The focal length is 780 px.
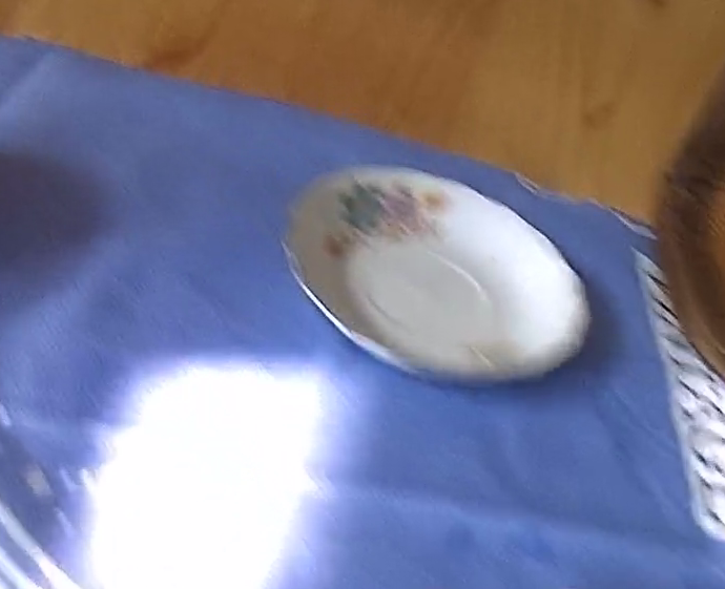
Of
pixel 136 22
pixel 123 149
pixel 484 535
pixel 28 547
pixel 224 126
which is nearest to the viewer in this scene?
pixel 28 547

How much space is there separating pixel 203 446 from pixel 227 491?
17 millimetres

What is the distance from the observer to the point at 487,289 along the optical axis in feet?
1.051

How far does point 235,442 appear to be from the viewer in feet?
0.772

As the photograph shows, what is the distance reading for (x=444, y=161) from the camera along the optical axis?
395 mm

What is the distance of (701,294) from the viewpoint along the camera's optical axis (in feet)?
1.220

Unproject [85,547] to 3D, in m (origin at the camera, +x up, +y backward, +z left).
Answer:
(-0.065, -0.196, 0.078)

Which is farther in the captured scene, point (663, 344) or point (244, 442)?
point (663, 344)

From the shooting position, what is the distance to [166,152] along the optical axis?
0.337 m

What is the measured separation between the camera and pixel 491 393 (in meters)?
0.280

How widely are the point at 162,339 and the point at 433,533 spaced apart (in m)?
0.110

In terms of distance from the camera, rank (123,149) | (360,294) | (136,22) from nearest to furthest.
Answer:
1. (360,294)
2. (123,149)
3. (136,22)

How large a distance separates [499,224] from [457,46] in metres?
0.147

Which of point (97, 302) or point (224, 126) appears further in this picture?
point (224, 126)

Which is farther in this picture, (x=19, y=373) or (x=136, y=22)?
(x=136, y=22)

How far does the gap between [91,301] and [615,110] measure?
32.1 cm

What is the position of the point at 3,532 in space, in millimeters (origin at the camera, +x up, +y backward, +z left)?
(-60, -192, 101)

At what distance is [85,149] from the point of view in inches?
12.83

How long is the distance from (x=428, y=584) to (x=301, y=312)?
11.2cm

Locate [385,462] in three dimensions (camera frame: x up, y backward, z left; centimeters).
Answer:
(-5.3, -24.4, -0.7)

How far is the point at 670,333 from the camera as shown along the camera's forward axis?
34.3 cm

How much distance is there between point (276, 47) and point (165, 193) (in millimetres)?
143

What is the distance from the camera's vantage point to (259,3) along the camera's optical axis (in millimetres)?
420
